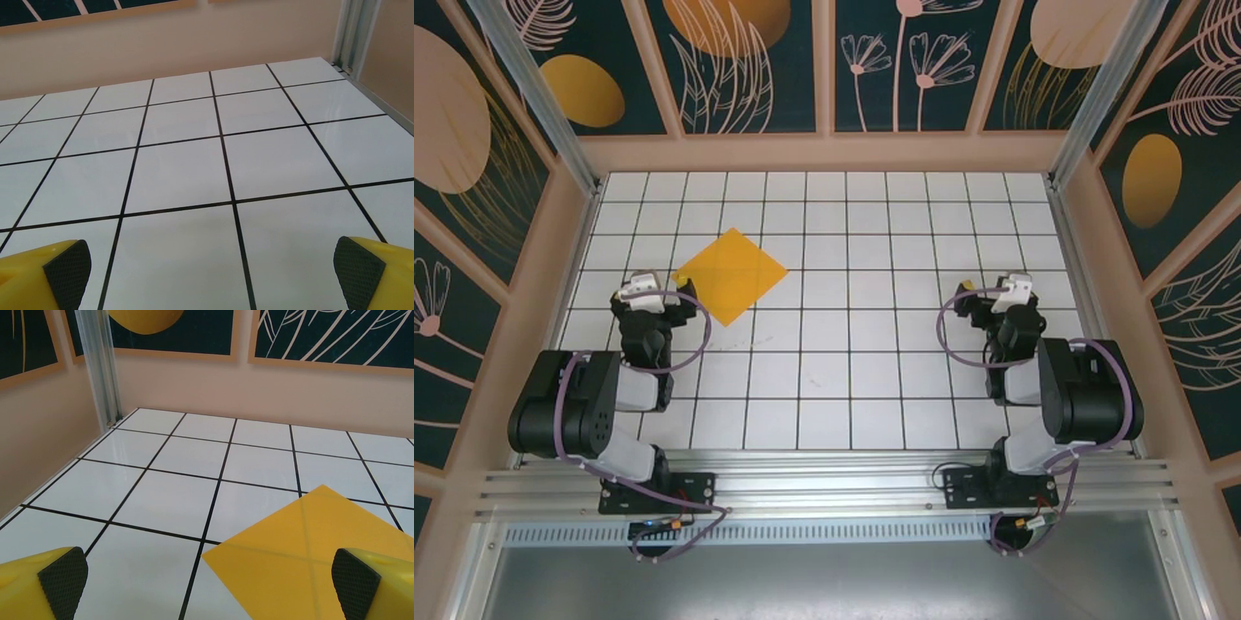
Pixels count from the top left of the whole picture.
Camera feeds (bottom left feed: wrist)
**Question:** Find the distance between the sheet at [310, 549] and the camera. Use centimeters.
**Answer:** 24.2

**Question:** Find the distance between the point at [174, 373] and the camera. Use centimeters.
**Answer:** 47.3

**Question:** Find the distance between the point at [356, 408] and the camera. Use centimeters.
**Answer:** 44.5

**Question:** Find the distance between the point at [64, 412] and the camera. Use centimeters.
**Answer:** 39.6

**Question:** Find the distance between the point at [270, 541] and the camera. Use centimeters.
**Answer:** 25.0

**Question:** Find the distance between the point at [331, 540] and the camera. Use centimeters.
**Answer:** 25.2

